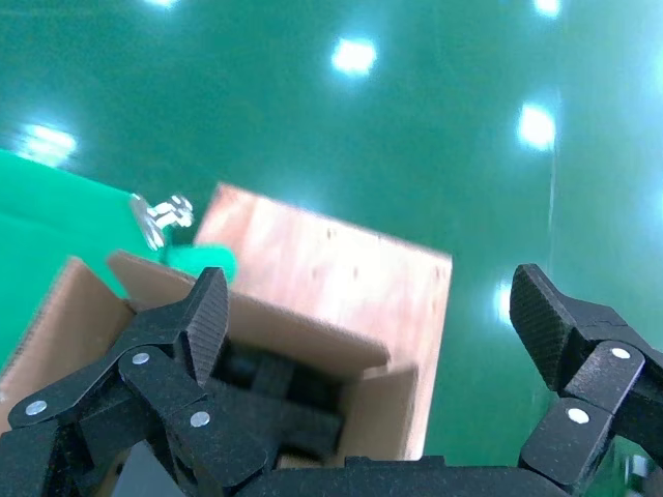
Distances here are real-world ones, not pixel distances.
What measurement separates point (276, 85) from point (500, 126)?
12.85 inches

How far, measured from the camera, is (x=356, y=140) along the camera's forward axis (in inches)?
24.00

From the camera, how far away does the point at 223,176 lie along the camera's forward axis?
0.567 meters

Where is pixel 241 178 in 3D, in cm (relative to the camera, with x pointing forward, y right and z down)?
(57.0, -11.2, -8.7)

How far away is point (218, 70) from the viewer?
60.2 cm

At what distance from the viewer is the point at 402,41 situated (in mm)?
662

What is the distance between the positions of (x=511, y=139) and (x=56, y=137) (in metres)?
0.600

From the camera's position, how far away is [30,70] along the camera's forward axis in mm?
561

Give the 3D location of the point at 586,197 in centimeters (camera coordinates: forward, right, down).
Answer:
(64.7, 37.1, -7.5)

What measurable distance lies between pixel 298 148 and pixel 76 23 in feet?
1.069

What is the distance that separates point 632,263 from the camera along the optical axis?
632mm

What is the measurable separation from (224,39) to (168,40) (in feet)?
0.237

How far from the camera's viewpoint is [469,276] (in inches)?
23.10

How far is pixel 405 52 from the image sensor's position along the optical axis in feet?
2.162

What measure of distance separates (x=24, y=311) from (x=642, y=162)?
2.806 feet

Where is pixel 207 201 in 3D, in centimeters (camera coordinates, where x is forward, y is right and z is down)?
(55.4, -15.0, -5.7)

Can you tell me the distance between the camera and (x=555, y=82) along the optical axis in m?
0.691

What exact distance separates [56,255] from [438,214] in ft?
1.519
